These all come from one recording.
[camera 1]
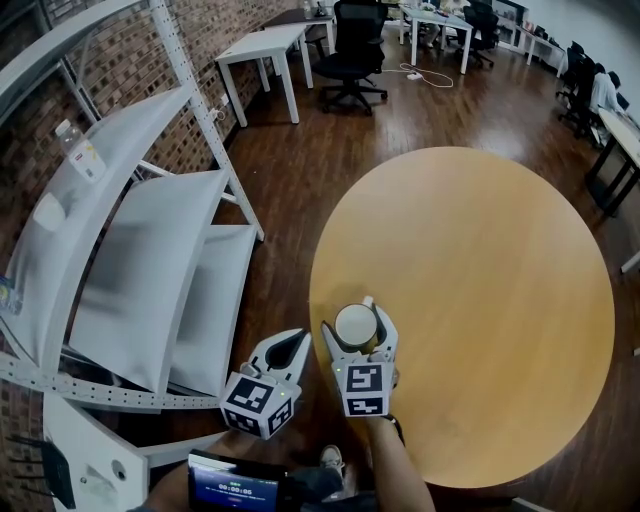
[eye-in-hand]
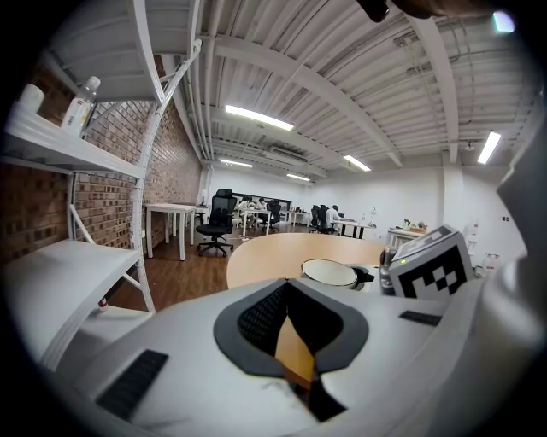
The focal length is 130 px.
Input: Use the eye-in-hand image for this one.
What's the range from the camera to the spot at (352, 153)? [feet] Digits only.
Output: 11.1
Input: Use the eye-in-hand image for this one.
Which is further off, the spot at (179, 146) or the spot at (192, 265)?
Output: spot at (179, 146)
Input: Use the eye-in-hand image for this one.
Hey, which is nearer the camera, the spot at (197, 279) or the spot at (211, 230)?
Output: spot at (197, 279)
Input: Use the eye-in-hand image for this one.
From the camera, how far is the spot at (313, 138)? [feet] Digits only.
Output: 9.9
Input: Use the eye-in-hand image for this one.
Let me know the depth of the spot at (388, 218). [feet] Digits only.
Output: 10.4
